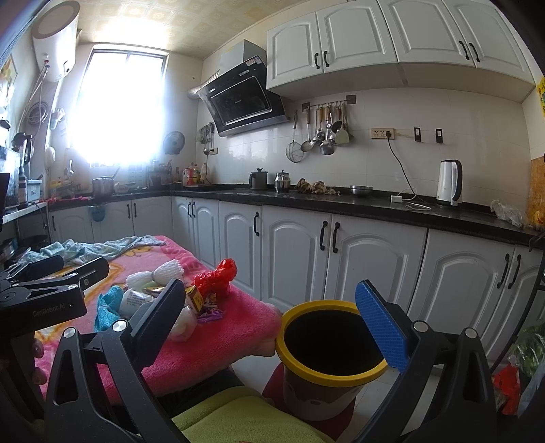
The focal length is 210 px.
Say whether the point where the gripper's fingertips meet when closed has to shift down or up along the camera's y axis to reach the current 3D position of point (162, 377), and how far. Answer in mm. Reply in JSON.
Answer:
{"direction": "down", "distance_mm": 185}

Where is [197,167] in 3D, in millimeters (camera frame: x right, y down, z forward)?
(-874, -668, 2323)

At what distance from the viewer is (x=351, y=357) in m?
0.472

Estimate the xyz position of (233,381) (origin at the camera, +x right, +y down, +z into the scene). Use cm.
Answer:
(-6.9, 28.8, 29.9)

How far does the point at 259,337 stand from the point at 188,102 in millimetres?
2900

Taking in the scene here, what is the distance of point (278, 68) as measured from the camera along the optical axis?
114.1 cm

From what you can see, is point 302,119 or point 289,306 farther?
point 302,119

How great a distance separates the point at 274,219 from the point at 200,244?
2.740 ft

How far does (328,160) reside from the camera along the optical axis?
137.0cm

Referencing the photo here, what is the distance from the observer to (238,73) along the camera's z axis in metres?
1.336

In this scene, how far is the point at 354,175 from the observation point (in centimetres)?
125.9

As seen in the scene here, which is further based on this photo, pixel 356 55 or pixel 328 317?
pixel 356 55

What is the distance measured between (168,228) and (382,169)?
189.0cm

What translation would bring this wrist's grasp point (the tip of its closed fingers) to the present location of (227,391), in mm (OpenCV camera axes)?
(-71, 232, 120)

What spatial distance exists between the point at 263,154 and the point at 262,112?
0.375 meters

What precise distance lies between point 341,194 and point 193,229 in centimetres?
117.8

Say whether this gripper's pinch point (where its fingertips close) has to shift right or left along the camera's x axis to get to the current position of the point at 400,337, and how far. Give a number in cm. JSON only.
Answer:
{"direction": "right", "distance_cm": 5.3}

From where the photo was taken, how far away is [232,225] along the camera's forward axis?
4.183 ft

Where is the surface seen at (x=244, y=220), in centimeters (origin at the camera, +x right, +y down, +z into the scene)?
(-15.1, -1.7, 118.9)

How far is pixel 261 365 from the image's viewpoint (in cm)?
81.0

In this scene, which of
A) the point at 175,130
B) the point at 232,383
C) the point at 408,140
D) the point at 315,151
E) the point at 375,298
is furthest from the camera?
the point at 175,130

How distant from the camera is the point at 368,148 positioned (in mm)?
1165

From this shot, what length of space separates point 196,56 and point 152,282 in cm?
318.4

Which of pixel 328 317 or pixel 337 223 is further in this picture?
pixel 337 223

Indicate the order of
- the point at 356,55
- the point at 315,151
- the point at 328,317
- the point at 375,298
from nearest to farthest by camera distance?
1. the point at 375,298
2. the point at 328,317
3. the point at 356,55
4. the point at 315,151

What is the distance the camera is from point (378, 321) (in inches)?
3.34

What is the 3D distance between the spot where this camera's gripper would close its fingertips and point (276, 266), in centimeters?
96.5
